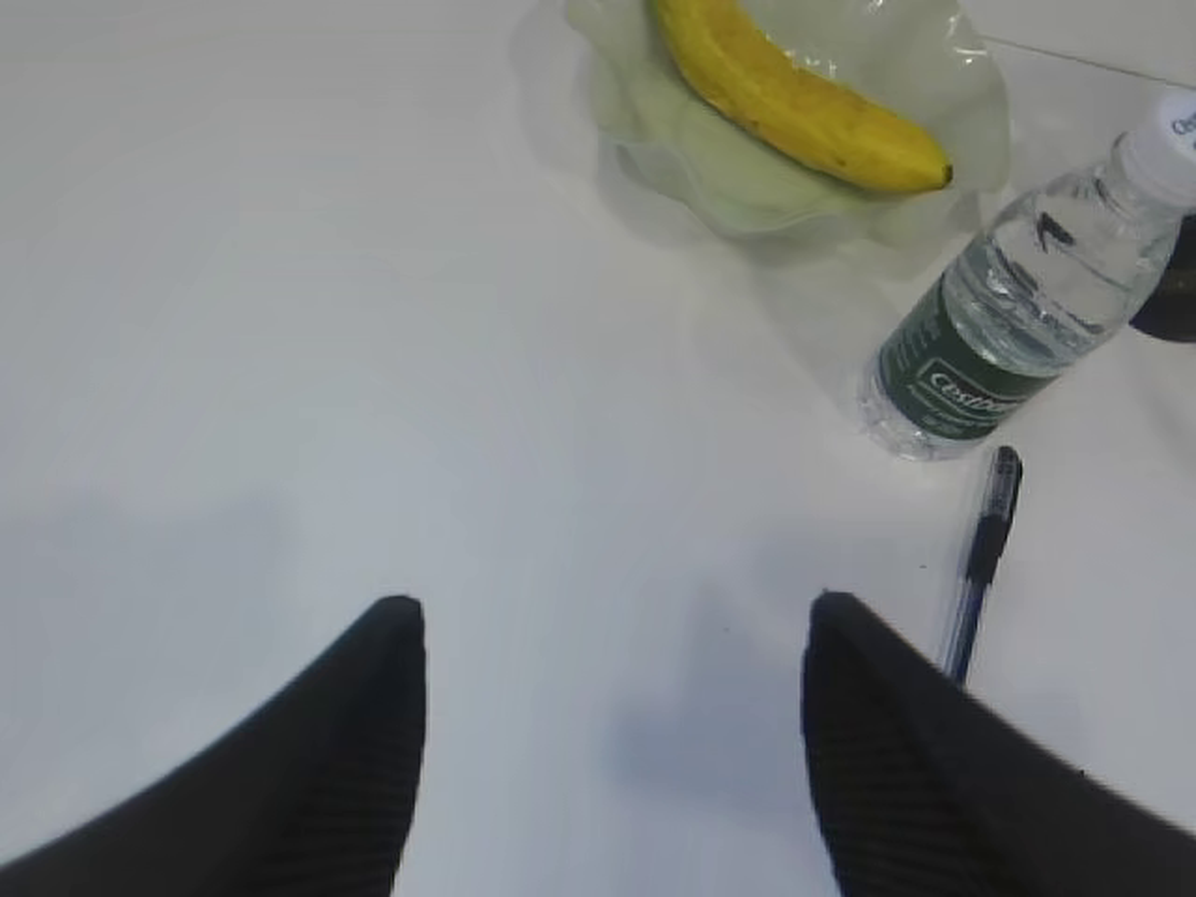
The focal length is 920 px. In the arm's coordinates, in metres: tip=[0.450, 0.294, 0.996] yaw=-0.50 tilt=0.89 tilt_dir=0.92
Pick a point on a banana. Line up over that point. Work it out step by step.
Banana: pixel (808, 116)
Going straight down, the gripper lands at: (478, 827)
Gap right in the image ≈ 0.134 m
Gap up in the image ≈ 0.322 m
Image right, in the arm's axes = (cos(yaw), sin(yaw)) = (cos(-0.50), sin(-0.50)) = (0.878, -0.479)
Image up, in the arm's axes = (-sin(yaw), cos(yaw)) = (0.479, 0.878)
Move = gap right × image right + gap up × image up = 0.134 × (0.878, -0.479) + 0.322 × (0.479, 0.878) = (0.272, 0.219) m
Goal = tip + move = (0.450, 0.294) + (0.272, 0.219) = (0.722, 0.513) m
Length of the move = √(0.272² + 0.219²) = 0.349 m
Lined up before the move (within 0.02 m)? 0.349 ≥ 0.02, so no
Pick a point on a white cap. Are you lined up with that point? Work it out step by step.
White cap: pixel (1161, 148)
Going straight down, the gripper lands at: (478, 827)
Gap right in the image ≈ 0.168 m
Gap up in the image ≈ 0.168 m
Image right, in the arm's axes = (cos(yaw), sin(yaw)) = (cos(-0.50), sin(-0.50)) = (0.878, -0.479)
Image up, in the arm's axes = (-sin(yaw), cos(yaw)) = (0.479, 0.878)
Move = gap right × image right + gap up × image up = 0.168 × (0.878, -0.479) + 0.168 × (0.479, 0.878) = (0.228, 0.067) m
Goal = tip + move = (0.450, 0.294) + (0.228, 0.067) = (0.678, 0.361) m
Length of the move = √(0.228² + 0.067²) = 0.238 m
Lined up (within 0.02 m)? 0.238 ≥ 0.02, so no
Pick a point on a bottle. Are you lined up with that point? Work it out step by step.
Bottle: pixel (1066, 266)
Going straight down, the gripper lands at: (478, 827)
Gap right in the image ≈ 0.169 m
Gap up in the image ≈ 0.163 m
Image right, in the arm's axes = (cos(yaw), sin(yaw)) = (cos(-0.50), sin(-0.50)) = (0.878, -0.479)
Image up, in the arm's axes = (-sin(yaw), cos(yaw)) = (0.479, 0.878)
Move = gap right × image right + gap up × image up = 0.169 × (0.878, -0.479) + 0.163 × (0.479, 0.878) = (0.226, 0.062) m
Goal = tip + move = (0.450, 0.294) + (0.226, 0.062) = (0.676, 0.356) m
Length of the move = √(0.226² + 0.062²) = 0.234 m
Lined up (within 0.02 m)? 0.234 ≥ 0.02, so no
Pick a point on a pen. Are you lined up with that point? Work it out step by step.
Pen: pixel (1002, 486)
Going straight down, the gripper lands at: (478, 827)
Gap right in the image ≈ 0.216 m
Gap up in the image ≈ 0.142 m
Image right, in the arm's axes = (cos(yaw), sin(yaw)) = (cos(-0.50), sin(-0.50)) = (0.878, -0.479)
Image up, in the arm's axes = (-sin(yaw), cos(yaw)) = (0.479, 0.878)
Move = gap right × image right + gap up × image up = 0.216 × (0.878, -0.479) + 0.142 × (0.479, 0.878) = (0.258, 0.021) m
Goal = tip + move = (0.450, 0.294) + (0.258, 0.021) = (0.708, 0.315) m
Length of the move = √(0.258² + 0.021²) = 0.259 m
Lined up (within 0.02 m)? 0.259 ≥ 0.02, so no
